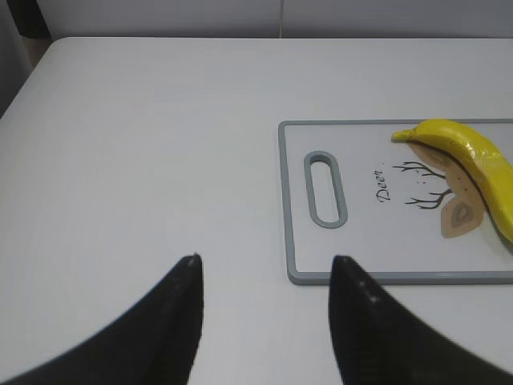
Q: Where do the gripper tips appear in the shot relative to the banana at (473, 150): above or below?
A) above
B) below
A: B
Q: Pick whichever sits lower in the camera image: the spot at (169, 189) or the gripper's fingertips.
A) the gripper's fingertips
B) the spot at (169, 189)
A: A
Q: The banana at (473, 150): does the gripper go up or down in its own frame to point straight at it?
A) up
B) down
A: B
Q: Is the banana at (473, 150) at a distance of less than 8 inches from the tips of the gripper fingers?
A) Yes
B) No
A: B
